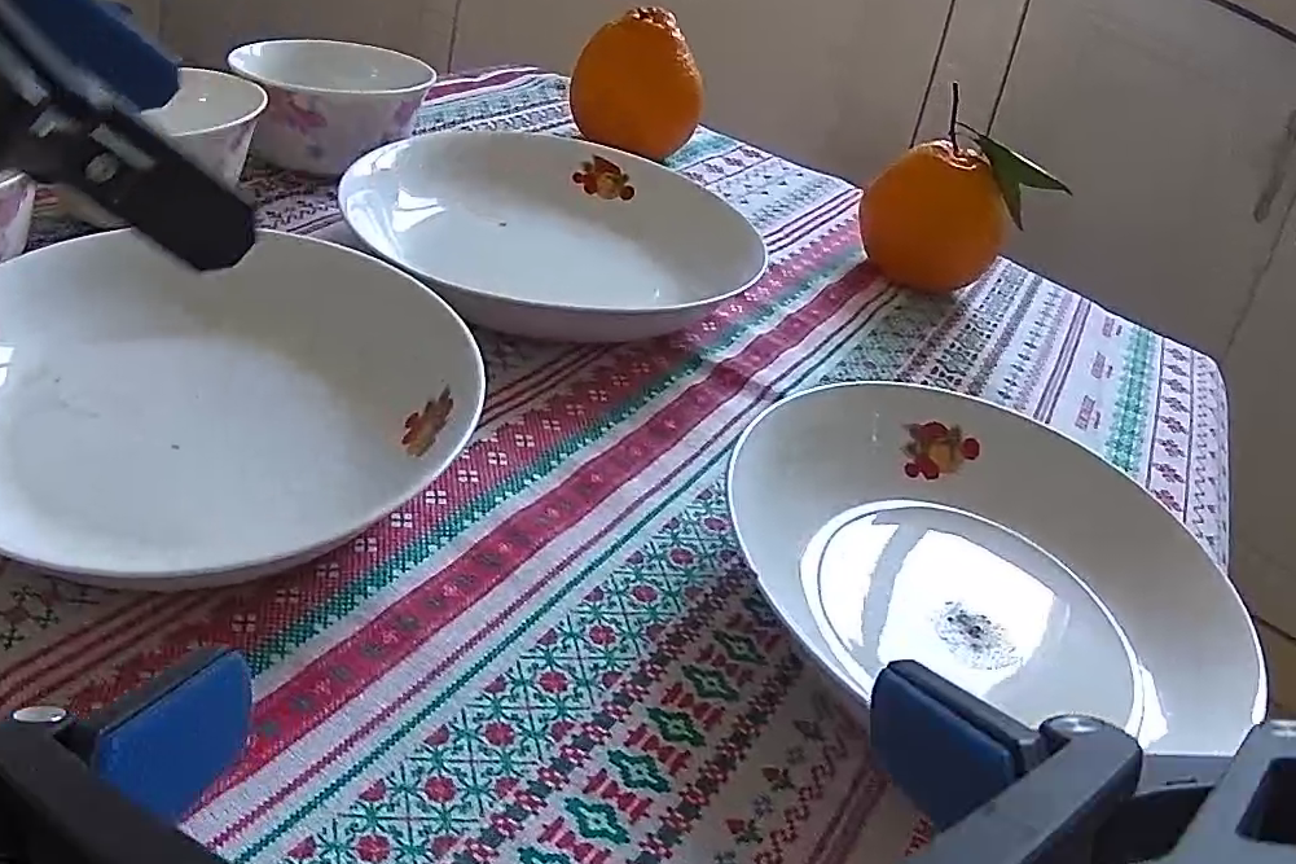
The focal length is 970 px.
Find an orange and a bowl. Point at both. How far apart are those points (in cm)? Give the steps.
Orange: at (636, 95), depth ≈ 53.6 cm
Bowl: at (341, 100), depth ≈ 42.3 cm
Difference in the image plane ≈ 15.2 cm
Depth difference = 53.6 − 42.3 = 11.3 cm
Total distance = √(difference in the image plane² + depth difference²) = √(15.2² + 11.3²) = 18.9 cm
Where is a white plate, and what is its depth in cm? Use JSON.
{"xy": [903, 521], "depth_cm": 30.9}
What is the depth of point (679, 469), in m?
0.32
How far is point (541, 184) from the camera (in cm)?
46.6
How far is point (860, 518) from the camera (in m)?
0.31
